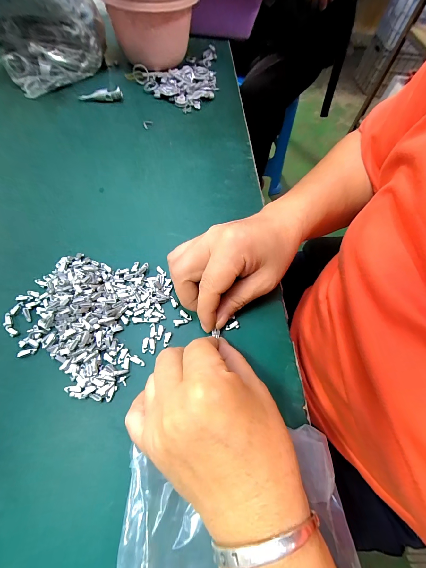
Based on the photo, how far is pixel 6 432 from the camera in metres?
0.169

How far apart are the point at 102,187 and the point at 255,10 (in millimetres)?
481

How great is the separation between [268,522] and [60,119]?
1.607 feet

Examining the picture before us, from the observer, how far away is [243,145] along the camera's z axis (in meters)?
0.347

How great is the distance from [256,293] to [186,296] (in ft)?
0.189

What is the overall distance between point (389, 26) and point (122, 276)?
223.9 centimetres

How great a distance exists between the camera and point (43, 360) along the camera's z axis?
19.1 cm

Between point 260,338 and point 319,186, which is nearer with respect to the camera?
point 260,338

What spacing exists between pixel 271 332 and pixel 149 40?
48.6cm

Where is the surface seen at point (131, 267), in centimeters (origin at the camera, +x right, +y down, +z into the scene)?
(-7.9, -1.6, 23.7)

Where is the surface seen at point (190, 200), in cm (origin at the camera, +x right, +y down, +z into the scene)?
(-2.7, -10.0, 29.3)

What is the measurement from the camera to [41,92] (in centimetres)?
36.2

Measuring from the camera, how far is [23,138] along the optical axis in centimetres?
33.0

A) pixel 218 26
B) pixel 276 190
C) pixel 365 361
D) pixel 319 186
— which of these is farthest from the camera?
pixel 276 190

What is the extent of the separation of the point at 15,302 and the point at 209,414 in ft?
0.650

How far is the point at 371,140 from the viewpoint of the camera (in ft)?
0.776

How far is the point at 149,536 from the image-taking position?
146 mm

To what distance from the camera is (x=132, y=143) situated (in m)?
0.339

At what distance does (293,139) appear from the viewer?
4.726ft

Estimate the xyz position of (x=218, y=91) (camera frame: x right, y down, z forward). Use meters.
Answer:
(0.009, -0.318, 0.404)

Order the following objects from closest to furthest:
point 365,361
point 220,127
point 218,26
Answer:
point 365,361, point 220,127, point 218,26

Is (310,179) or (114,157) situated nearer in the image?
(310,179)

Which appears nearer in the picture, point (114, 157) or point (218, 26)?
point (114, 157)
